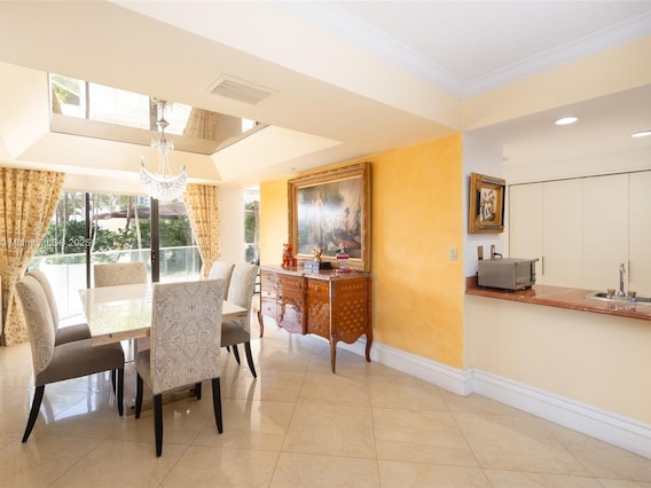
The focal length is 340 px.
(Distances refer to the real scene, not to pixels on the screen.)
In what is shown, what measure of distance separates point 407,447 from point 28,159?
4.61m

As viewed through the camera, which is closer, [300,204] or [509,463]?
[509,463]

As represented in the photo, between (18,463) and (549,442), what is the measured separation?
331 centimetres

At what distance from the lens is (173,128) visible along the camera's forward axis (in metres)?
4.75

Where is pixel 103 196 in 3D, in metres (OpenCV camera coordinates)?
(-3.30, -0.71, 4.84)

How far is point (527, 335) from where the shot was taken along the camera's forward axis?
2.74 meters

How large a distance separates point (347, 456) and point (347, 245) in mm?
2229

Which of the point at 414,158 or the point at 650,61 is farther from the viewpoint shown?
the point at 414,158

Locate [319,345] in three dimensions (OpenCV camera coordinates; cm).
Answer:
(-9, 124, 411)

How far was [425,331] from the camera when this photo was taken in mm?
3203

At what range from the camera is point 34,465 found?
1.91m

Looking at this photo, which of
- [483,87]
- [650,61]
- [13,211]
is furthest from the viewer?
[13,211]

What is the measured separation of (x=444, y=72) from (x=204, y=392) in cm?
323

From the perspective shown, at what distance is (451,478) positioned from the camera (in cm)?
192

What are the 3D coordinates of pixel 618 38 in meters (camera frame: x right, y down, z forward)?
(1.71, -1.21, 2.05)

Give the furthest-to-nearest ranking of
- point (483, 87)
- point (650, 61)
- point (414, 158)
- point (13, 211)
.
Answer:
1. point (13, 211)
2. point (414, 158)
3. point (483, 87)
4. point (650, 61)

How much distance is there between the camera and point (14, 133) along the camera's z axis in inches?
118

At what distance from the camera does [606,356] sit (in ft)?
7.69

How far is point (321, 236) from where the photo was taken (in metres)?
4.23

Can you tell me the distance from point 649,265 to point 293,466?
13.2 ft

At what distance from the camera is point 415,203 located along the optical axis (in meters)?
3.26

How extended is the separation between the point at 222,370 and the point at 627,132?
13.9 feet

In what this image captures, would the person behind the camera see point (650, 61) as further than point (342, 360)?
No
